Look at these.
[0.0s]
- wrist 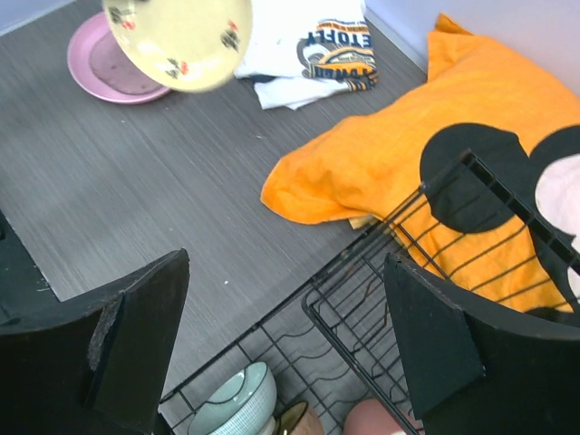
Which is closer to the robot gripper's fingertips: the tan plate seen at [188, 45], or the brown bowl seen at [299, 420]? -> brown bowl
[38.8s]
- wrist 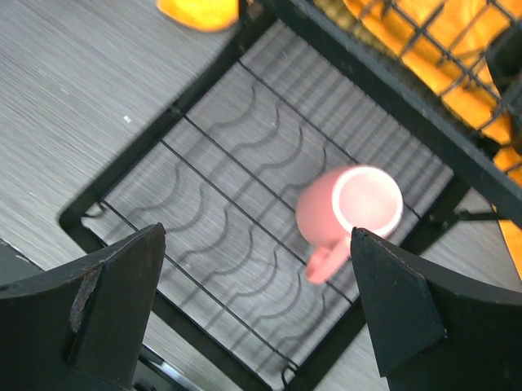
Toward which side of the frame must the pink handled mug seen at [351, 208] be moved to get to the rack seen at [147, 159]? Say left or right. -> left
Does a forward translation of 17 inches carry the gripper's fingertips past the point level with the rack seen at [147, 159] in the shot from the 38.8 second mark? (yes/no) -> Yes.
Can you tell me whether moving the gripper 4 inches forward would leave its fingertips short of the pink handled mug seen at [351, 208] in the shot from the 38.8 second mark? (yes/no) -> No.
